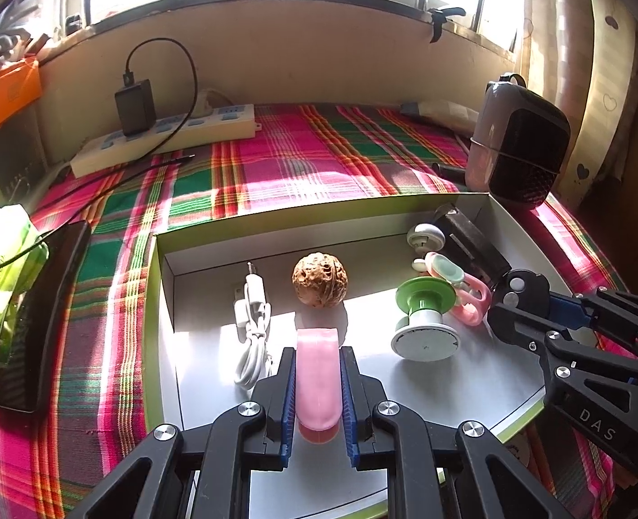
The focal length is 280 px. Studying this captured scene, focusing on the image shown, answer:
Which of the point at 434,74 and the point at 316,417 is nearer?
the point at 316,417

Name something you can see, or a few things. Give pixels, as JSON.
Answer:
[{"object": "curtain", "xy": [587, 69]}]

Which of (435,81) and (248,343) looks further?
(435,81)

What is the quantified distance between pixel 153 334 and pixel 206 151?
0.784 ft

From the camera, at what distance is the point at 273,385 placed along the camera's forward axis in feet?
0.29

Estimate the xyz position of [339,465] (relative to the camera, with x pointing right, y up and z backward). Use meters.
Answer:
(0.009, -0.087, -0.094)

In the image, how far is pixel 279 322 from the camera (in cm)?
14.1

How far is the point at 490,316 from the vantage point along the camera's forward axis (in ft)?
0.46

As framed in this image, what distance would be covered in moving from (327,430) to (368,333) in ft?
0.20

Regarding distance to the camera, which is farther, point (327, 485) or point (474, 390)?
point (474, 390)

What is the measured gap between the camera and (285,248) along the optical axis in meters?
0.17

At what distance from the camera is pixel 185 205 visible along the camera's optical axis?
206 mm

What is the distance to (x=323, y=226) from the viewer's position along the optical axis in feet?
0.55

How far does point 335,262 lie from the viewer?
0.15 meters

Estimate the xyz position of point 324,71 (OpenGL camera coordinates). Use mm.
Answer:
(10, 317, -388)

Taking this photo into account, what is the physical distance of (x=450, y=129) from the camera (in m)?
0.40

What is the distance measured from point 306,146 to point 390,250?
0.17m

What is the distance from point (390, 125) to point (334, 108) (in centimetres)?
9.9
